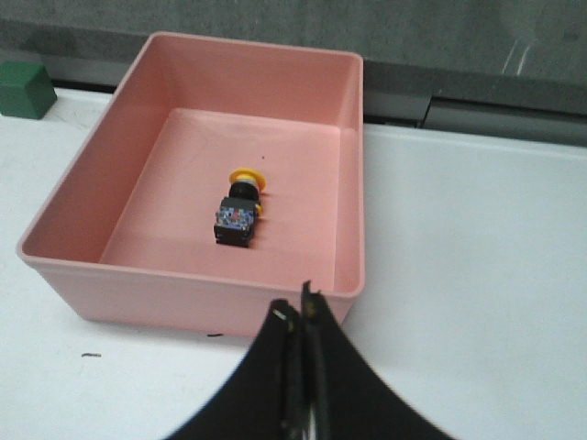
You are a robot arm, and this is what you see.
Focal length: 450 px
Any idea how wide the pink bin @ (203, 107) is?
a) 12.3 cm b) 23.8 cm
b
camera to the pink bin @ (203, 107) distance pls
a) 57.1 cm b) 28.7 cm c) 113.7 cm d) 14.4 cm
a
